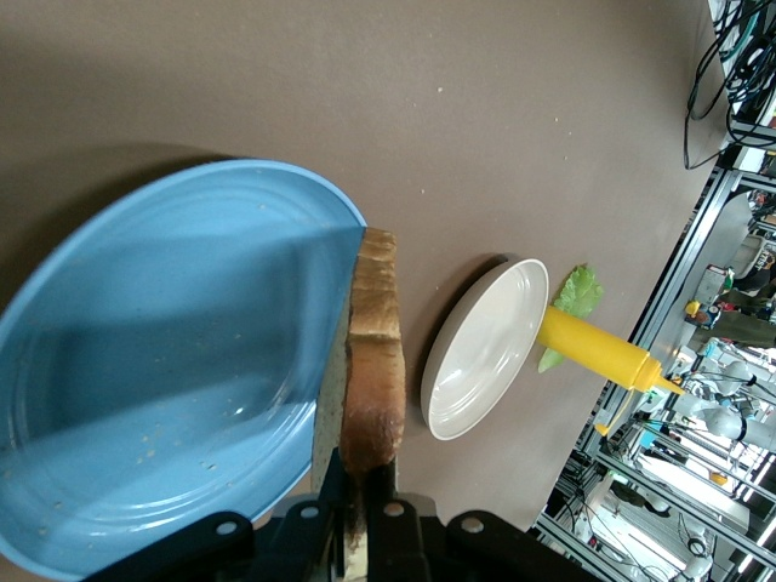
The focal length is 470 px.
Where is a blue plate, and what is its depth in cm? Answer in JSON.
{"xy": [165, 344], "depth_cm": 21.3}
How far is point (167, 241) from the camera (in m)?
0.191
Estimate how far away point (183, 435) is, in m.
0.240
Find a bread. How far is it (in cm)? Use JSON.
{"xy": [376, 397], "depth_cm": 13.3}
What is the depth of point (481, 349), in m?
0.506
